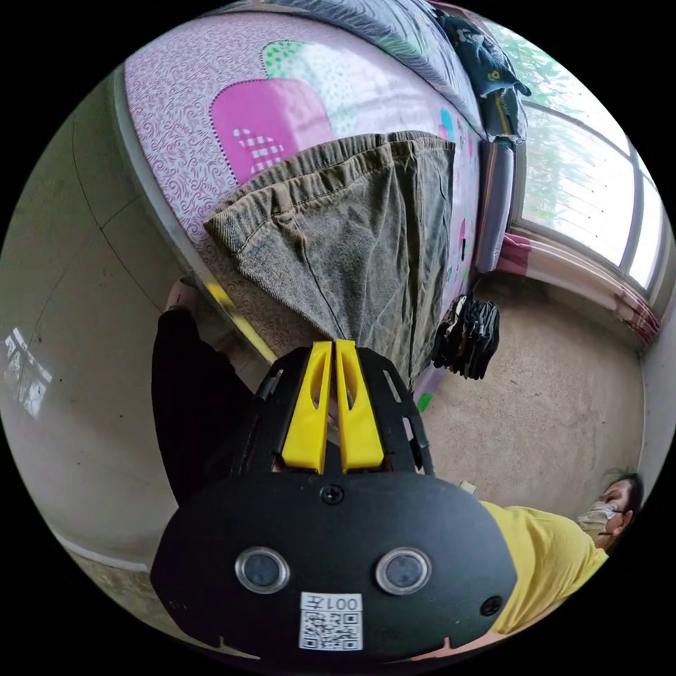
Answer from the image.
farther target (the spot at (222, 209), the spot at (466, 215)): the spot at (466, 215)
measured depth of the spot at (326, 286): 8.9 inches
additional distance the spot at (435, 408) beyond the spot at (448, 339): 8.3 inches
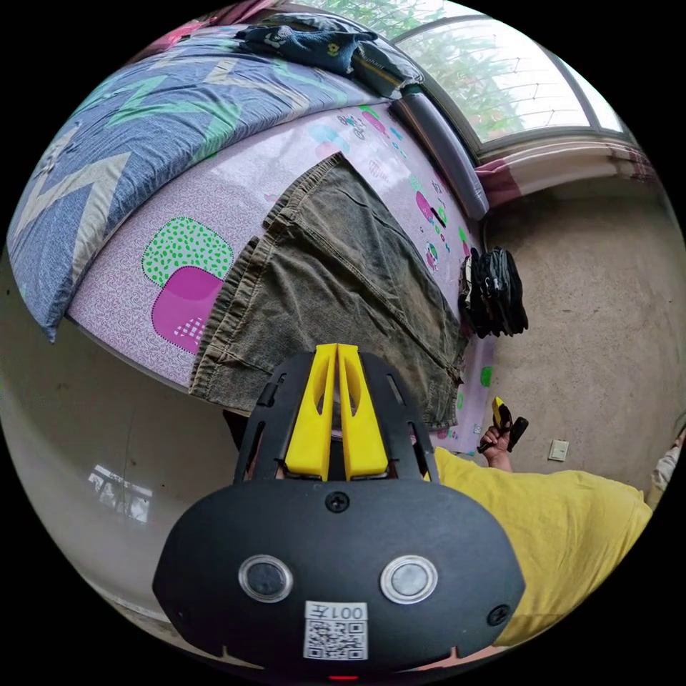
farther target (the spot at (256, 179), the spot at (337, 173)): the spot at (337, 173)
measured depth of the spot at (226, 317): 11.5 inches
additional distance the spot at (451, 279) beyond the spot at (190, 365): 25.7 inches
